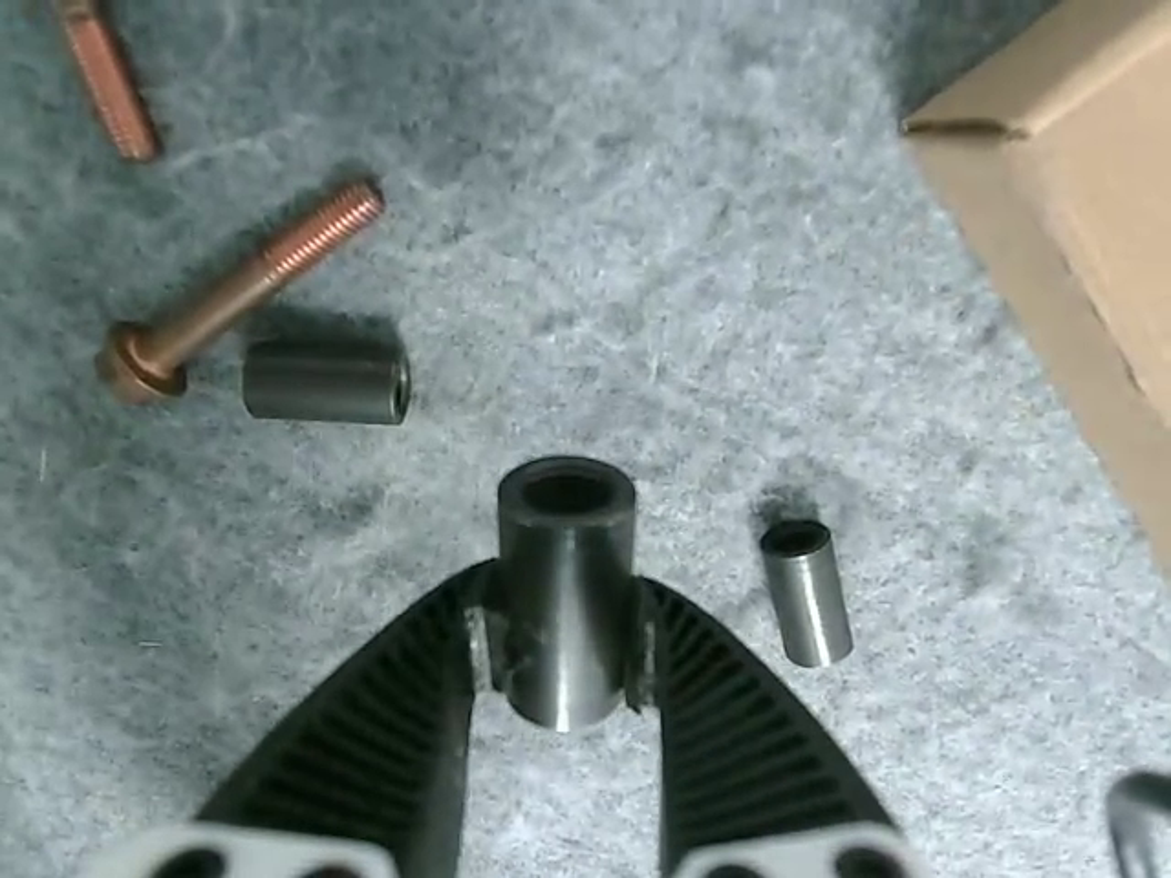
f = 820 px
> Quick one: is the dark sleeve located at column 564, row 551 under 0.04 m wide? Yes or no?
yes
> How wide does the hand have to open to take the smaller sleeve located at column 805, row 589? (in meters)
0.017
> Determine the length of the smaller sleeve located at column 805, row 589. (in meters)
0.037
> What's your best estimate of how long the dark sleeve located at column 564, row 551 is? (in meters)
0.039
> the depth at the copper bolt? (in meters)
0.184
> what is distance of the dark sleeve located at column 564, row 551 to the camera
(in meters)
0.107
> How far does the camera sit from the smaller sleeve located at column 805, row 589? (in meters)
0.201
